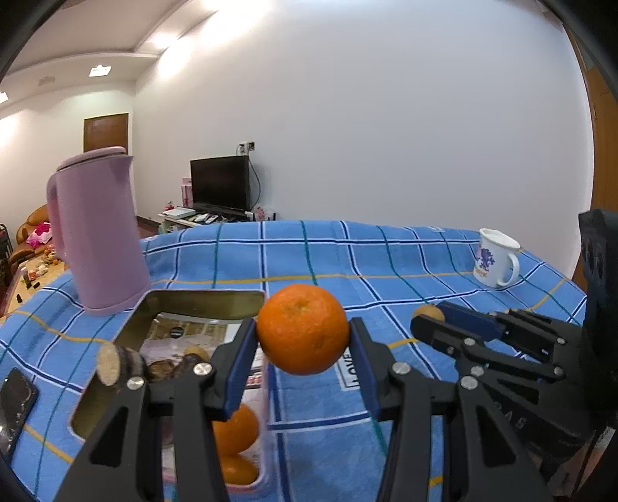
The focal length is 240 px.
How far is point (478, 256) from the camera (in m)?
0.383
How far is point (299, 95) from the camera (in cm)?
135.6
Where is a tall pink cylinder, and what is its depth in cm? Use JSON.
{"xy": [108, 220], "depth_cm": 23.1}
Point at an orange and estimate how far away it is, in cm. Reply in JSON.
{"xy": [303, 331], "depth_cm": 10.0}
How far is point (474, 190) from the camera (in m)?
1.025
